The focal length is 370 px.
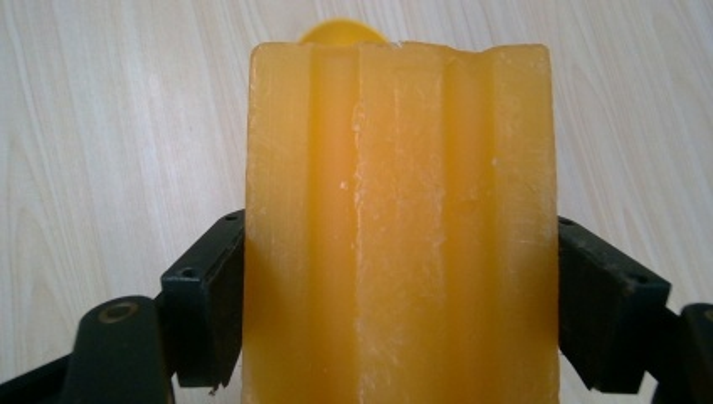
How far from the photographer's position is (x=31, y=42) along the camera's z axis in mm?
220

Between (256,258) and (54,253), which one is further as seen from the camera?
(54,253)

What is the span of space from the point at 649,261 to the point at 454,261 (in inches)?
8.98

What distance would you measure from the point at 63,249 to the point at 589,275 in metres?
0.256

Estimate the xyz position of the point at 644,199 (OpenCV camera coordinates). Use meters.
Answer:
(0.188, -0.002, 0.234)

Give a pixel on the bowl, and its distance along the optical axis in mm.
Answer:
(340, 32), 179 mm

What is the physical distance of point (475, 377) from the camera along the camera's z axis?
2.98 inches

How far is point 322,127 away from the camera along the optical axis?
7.9 cm

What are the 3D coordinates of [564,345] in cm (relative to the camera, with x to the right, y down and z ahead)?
(4.6, 3.1, 7.9)

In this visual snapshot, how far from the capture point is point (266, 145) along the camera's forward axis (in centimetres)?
7.9

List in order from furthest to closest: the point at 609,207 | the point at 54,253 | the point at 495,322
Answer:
1. the point at 609,207
2. the point at 54,253
3. the point at 495,322

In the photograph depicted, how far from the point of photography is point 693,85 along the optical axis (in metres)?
0.244

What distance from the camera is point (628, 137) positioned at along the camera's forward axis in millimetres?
237

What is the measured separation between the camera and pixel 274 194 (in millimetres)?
78

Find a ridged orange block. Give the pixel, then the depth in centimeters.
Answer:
(399, 228), 7.6 centimeters

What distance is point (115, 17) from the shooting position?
22.5 cm

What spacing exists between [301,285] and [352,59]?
0.164 feet

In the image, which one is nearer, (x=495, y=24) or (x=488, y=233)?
(x=488, y=233)

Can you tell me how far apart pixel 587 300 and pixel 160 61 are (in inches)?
9.82
